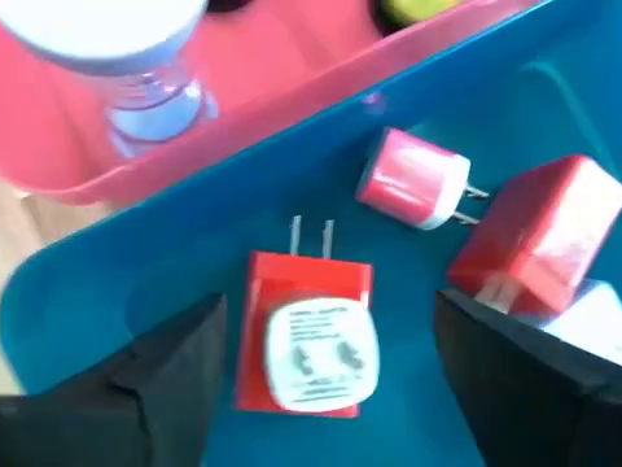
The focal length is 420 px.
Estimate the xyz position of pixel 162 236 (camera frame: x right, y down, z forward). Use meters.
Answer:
(-0.053, 0.001, 0.148)

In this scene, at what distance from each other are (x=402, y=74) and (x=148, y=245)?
0.103 m

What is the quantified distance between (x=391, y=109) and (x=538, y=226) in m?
0.068

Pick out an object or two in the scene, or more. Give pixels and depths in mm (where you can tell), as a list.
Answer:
- red block (537,240): 151 mm
- pink charger (414,178): 162 mm
- red charger (255,350)

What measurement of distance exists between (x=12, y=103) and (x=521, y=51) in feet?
0.703

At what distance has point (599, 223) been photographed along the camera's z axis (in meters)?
0.155

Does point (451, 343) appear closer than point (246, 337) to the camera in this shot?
Yes

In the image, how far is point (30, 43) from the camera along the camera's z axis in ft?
0.256

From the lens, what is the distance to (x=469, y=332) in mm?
89

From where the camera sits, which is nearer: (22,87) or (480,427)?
(480,427)

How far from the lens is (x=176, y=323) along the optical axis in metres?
0.083

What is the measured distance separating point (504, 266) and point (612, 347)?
0.062m

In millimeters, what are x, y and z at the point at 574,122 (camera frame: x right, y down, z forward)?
(132, -56, 213)

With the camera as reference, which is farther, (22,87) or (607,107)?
(607,107)

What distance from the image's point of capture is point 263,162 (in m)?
0.134

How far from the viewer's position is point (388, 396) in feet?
0.598

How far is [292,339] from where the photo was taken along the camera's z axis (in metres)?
0.119

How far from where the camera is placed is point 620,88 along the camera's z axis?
193 mm
